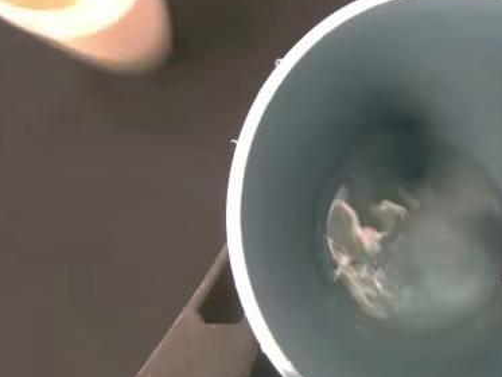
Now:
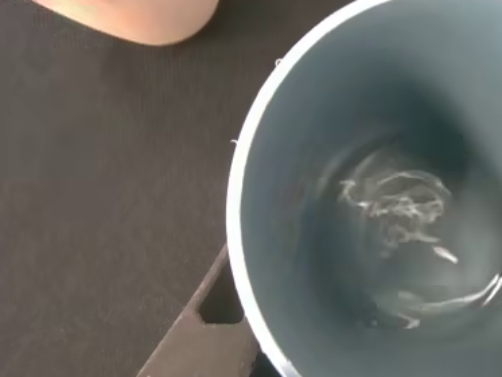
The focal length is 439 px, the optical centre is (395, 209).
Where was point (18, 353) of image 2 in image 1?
[21, 246]
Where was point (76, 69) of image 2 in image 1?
[68, 79]
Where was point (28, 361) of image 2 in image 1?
[28, 251]
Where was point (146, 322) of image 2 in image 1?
[107, 233]
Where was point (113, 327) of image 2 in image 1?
[86, 235]
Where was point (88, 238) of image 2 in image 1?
[71, 182]
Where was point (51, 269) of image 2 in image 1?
[46, 199]
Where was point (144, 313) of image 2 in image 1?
[106, 228]
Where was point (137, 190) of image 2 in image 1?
[106, 156]
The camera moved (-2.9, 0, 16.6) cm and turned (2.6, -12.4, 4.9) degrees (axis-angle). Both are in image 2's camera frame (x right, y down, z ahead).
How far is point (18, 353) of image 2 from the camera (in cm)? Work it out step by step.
Same point in image 1: (21, 246)
Lens distortion: too large to triangulate
Depth by eye ≈ 17.7 cm
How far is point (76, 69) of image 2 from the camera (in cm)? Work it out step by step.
Same point in image 1: (68, 79)
Lens distortion: small
Corrected for the turn = (68, 79) rotated by (-2.6, 12.4, -4.9) degrees = (192, 136)
Disparity in x = 192 - 76 = 116 px
Pixels from centre = 192 - 395 = -203 px
Depth = (focal length · move right - pixels from centre · move ahead) / disparity = (439 · (-2.9) - (-203) · 16.6) / 116 = (-1273.1 - (-3369.8)) / 116 = 2096.7 / 116 = 18.1 cm
